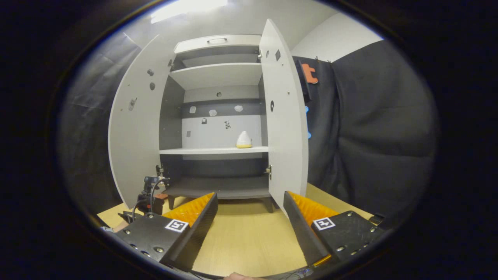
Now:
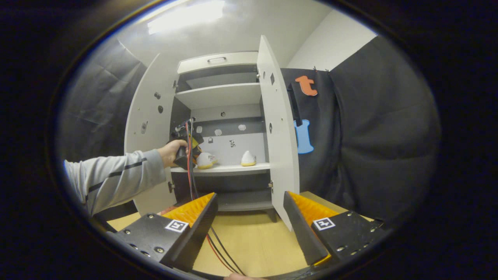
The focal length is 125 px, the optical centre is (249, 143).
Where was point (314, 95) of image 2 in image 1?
[314, 83]
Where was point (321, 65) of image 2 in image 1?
[323, 56]
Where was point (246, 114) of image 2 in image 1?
[244, 95]
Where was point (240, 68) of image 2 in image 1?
[241, 49]
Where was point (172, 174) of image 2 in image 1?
[160, 156]
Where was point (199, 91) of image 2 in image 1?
[195, 69]
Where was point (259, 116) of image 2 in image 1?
[257, 98]
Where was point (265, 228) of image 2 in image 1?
[261, 220]
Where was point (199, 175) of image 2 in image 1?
[190, 158]
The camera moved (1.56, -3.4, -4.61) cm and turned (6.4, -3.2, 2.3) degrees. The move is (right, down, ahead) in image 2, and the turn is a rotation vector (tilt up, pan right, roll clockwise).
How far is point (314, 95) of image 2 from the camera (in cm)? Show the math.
Same point in image 1: (314, 83)
Lens distortion: too large to triangulate
Depth ≈ 95.3 cm
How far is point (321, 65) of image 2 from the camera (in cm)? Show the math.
Same point in image 1: (323, 56)
Lens distortion: too large to triangulate
Depth ≈ 104.6 cm
